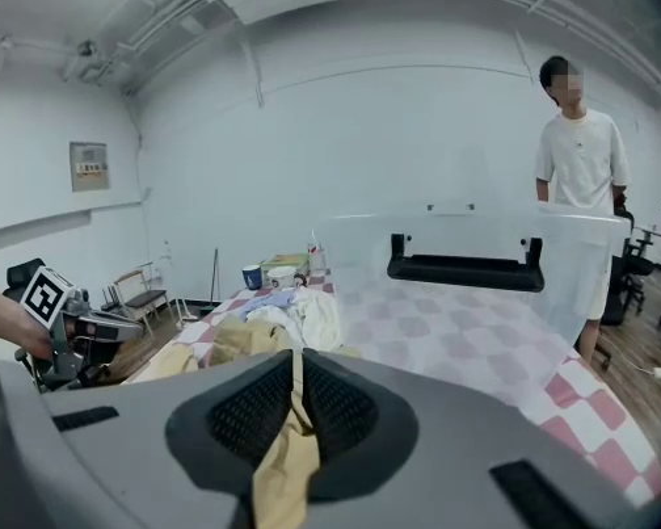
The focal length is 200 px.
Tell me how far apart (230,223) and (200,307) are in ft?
3.737

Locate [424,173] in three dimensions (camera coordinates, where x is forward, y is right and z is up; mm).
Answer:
(1447, 760, 700)

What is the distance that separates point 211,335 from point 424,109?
6.436ft

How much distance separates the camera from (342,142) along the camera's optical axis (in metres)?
1.435

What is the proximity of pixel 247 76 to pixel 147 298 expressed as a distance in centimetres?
238.1

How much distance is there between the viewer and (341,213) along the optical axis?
63.49 inches

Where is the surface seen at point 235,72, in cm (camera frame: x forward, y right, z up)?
(125.9, -82.4, 181.6)

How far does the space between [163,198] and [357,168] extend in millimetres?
2138

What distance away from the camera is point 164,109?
1.381 m

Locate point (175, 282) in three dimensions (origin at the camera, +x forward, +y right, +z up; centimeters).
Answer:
(201.4, -191.6, -25.5)

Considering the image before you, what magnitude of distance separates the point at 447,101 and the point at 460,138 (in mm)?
317

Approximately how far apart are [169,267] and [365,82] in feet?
9.230

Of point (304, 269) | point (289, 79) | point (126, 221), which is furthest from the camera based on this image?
point (126, 221)

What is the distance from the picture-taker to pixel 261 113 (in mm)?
1395

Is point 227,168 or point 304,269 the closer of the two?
point 304,269

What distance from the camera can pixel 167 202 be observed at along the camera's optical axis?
1.727 metres

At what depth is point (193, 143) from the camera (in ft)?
4.959

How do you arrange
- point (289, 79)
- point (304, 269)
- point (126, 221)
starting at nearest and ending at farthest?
point (304, 269) < point (289, 79) < point (126, 221)

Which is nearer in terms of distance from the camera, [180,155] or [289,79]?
[289,79]

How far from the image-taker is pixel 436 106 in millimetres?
1260

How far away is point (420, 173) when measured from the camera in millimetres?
1449

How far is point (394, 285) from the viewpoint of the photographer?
70.9cm

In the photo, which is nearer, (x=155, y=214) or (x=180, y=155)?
(x=180, y=155)
